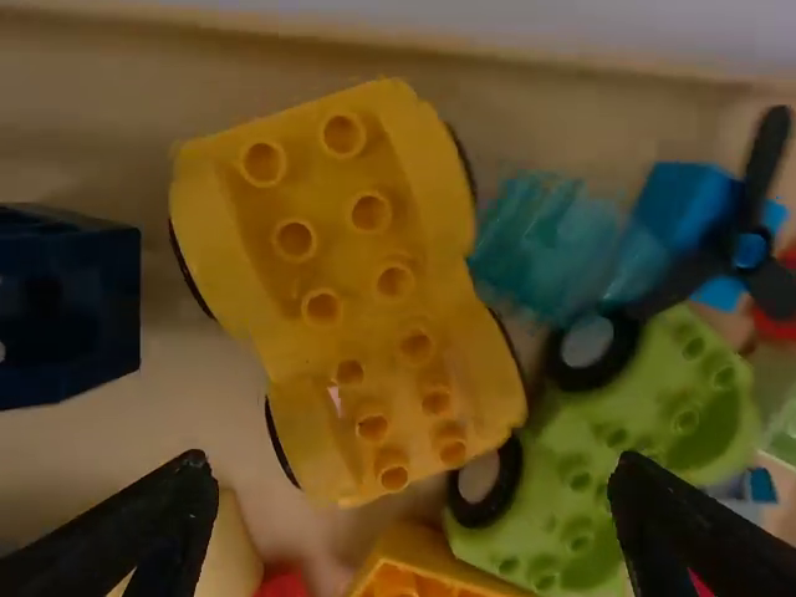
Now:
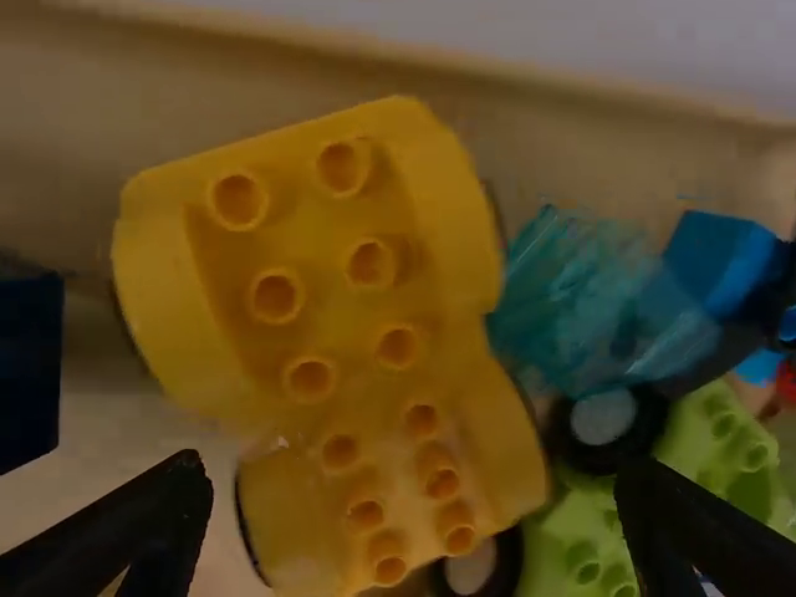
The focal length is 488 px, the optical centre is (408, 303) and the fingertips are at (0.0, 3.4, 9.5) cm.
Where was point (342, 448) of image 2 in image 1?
[352, 370]
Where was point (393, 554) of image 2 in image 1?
[397, 463]
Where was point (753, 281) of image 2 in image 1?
[709, 217]
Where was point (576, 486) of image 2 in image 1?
[567, 404]
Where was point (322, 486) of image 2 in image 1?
[336, 403]
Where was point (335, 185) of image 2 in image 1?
[338, 149]
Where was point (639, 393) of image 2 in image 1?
[615, 320]
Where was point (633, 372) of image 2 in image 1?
[607, 300]
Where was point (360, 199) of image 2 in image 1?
[358, 160]
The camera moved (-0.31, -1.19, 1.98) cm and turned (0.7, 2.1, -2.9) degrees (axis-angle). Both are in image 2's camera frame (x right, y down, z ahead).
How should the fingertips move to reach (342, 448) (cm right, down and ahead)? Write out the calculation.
Same point in image 1: (352, 370)
Lens distortion: small
Corrected for the turn = (352, 370) rotated by (-0.7, -2.1, 2.9) degrees = (330, 373)
Disparity in y = 373 - 448 = -75 px
Pixels from centre = 373 - 303 = 70 px
Depth = (focal length * move down - pixels from centre * move ahead) / disparity = (488 * (-1.19) - 70 * 1.98) / (-75) = (-580.72 - 138.6) / (-75) = -719.32 / (-75) = 9.6 cm
Right of the camera = (x - centre x) * depth / focal length = (342 - 408) * 9.6 / 488 = -1.3 cm
Down from the camera = (y - centre y) * depth / focal length = (448 - 303) * 9.6 / 488 = 2.9 cm
Offset = (right, down, depth) - fingertips = (-1.3, 2.9, 9.6) - (0.0, 3.4, 9.5) = (-1.3, -0.5, 0.1) cm
Is that point where the fingertips would close? yes
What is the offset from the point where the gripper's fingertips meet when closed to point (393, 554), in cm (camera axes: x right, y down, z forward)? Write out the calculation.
Same point in image 1: (397, 463)
Lens distortion: small
Corrected for the turn = (397, 463) rotated by (-0.7, -2.1, 2.9) degrees = (371, 469)
Disparity in y = 469 - 554 = -85 px
Pixels from centre = 469 - 303 = 166 px
Depth = (focal length * move down - pixels from centre * move ahead) / disparity = (488 * (-1.19) - 166 * 1.98) / (-85) = (-580.72 - 328.68) / (-85) = -909.4 / (-85) = 10.7 cm
Right of the camera = (x - centre x) * depth / focal length = (393 - 408) * 10.7 / 488 = -0.3 cm
Down from the camera = (y - centre y) * depth / focal length = (554 - 303) * 10.7 / 488 = 5.5 cm
Offset = (right, down, depth) - fingertips = (-0.3, 5.5, 10.7) - (0.0, 3.4, 9.5) = (-0.3, 2.1, 1.2) cm
Is that point where the fingertips would close? no
